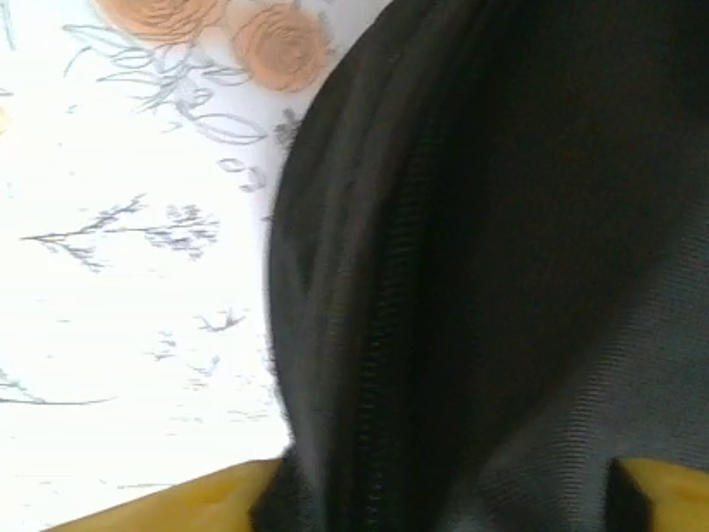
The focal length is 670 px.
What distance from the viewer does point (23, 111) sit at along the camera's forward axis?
0.21 meters

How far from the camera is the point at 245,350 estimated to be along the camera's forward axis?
222mm

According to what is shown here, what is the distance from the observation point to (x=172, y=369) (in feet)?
0.72

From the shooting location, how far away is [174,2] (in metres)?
0.21

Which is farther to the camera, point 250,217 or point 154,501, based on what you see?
point 250,217

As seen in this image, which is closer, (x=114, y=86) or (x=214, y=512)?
(x=214, y=512)

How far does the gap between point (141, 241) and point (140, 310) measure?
0.070ft

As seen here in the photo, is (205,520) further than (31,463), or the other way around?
(31,463)

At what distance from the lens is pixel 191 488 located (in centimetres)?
8.6

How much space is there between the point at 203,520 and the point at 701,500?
2.21 inches

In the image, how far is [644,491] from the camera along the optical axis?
2.97 inches

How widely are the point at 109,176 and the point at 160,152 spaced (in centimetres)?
1.7

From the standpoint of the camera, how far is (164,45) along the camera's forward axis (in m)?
0.21

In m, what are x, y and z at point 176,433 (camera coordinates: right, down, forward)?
(-0.055, 0.053, 0.222)

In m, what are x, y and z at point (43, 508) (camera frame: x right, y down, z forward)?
(-0.094, 0.074, 0.219)

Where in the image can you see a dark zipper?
[382,348]

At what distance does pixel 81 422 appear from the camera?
0.22 metres

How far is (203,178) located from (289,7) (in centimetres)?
6.0
